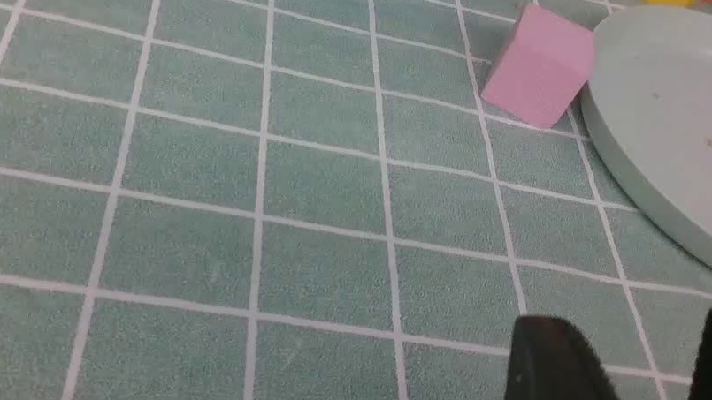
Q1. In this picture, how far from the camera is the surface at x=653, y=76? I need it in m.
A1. 0.413 meters

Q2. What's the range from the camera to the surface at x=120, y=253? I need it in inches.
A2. 9.5 inches

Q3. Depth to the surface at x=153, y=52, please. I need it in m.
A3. 0.304 meters

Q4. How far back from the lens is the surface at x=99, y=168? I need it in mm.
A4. 260 millimeters

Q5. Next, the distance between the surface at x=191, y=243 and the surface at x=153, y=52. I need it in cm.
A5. 9.1 centimeters

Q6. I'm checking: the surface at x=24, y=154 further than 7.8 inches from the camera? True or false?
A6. true

